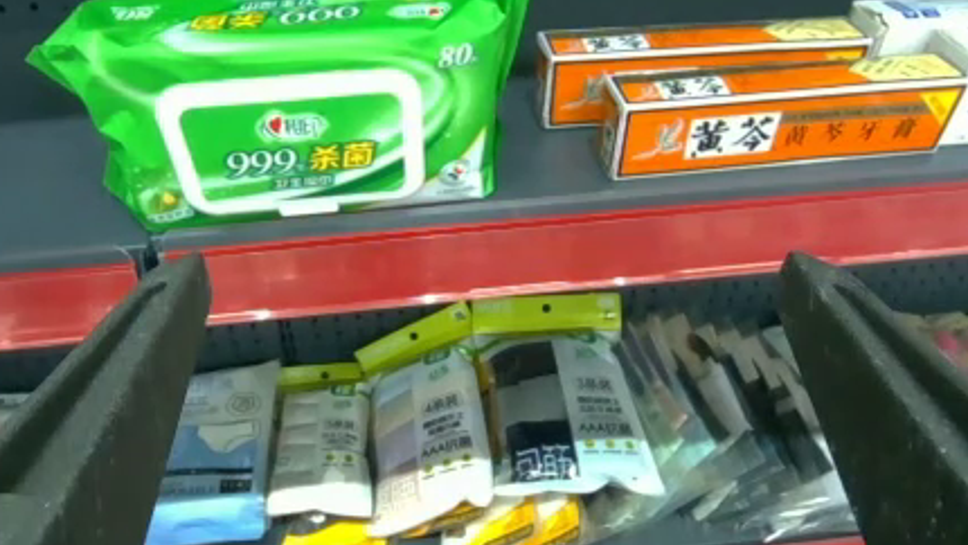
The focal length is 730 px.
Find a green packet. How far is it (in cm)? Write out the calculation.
Pixel: (291, 97)
Endpoints: (93, 119), (505, 74)
Apparent size = √((505 - 93)² + (119 - 74)²) = 414 px
True size ≈ 18.7 cm
Distance from the camera = focal length · true size / apparent size = 730 · 18.7 / 414 = 33.0 cm
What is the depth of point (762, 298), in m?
0.91
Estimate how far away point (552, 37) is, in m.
0.42
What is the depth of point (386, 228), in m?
0.38
